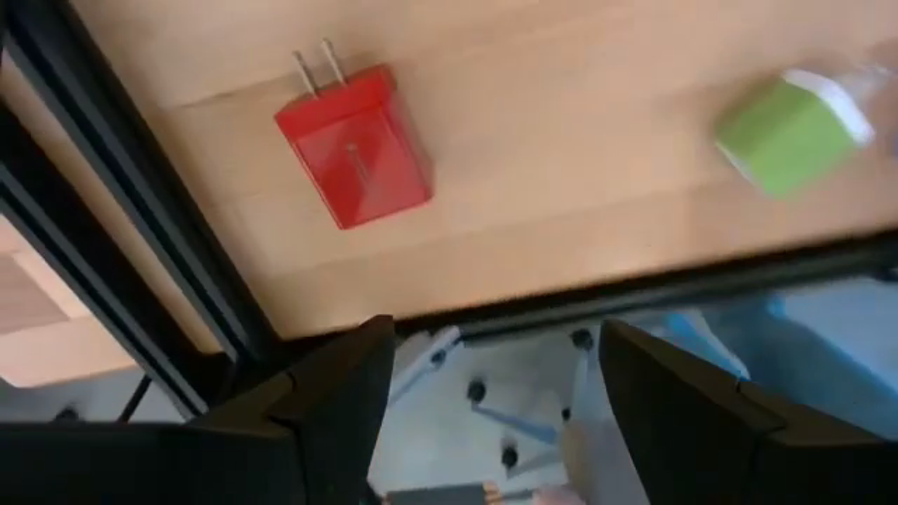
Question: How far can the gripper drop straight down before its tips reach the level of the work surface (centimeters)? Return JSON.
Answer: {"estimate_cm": 11.9}

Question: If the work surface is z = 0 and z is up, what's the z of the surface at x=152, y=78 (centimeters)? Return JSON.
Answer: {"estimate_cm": 0.0}

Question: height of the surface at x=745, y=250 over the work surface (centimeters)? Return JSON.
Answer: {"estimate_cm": 0.0}

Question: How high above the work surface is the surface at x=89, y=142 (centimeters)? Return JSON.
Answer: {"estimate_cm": 1.7}

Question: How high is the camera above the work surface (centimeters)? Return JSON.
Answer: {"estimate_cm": 20.1}

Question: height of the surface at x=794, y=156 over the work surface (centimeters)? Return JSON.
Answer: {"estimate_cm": 3.3}

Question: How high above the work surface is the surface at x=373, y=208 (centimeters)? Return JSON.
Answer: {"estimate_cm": 2.0}

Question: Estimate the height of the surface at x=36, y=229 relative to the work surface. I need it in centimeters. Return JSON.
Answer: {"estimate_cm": 1.7}

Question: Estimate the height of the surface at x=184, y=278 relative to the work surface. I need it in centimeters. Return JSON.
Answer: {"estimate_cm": 1.5}

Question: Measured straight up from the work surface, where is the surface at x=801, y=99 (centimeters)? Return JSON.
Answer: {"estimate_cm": 2.5}

